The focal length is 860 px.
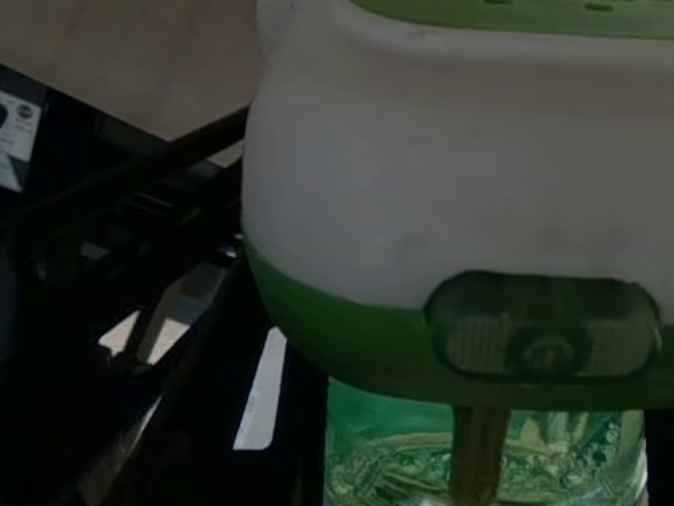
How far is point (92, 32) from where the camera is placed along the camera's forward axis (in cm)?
17.8

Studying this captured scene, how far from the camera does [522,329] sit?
0.247 feet

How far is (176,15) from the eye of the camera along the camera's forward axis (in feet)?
0.564

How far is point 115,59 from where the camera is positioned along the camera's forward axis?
18.1 cm

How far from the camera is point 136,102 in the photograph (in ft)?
0.617

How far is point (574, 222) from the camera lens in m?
0.074

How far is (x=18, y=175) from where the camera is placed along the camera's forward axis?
0.862m

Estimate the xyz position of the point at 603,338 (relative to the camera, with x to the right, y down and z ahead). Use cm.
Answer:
(2.4, 0.8, 7.5)

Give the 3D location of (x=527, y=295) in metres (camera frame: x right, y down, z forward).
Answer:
(0.017, 0.004, 0.076)

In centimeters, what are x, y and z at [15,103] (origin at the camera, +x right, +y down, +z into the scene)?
(-30.1, -14.1, 82.0)

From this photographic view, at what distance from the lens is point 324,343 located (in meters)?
0.086

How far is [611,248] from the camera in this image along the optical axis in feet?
0.245
